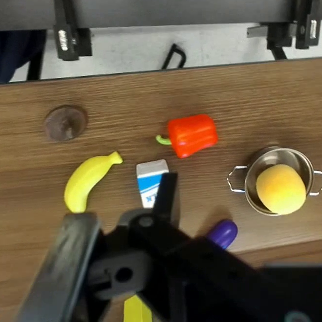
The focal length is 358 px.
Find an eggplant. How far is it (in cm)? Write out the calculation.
Location: (223, 233)
Edges: (214, 225), (234, 241)
Span in pixels = √((234 - 214)² + (241 - 225)²) = 26 px
True span ≈ 3.7 cm
Depth = focal length · true span / span in pixels = 358 · 3.7 / 26 = 50.9 cm
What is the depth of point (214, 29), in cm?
107.5
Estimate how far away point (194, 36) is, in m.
1.072
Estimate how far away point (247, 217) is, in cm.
52.9
